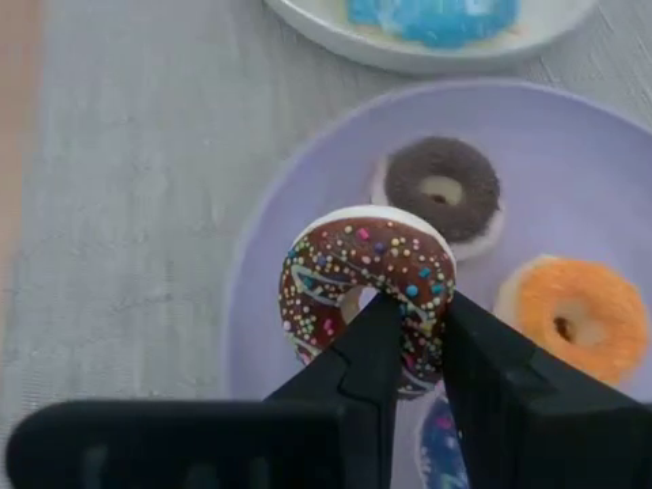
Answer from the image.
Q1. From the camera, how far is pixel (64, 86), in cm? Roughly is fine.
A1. 20

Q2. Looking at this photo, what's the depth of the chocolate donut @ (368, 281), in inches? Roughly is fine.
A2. 4

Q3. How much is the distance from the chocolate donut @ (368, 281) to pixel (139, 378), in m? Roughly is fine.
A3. 0.10

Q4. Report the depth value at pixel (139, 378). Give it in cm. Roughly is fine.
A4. 15

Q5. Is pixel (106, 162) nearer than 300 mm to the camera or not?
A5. Yes.

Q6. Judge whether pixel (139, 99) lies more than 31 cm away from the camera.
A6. No.

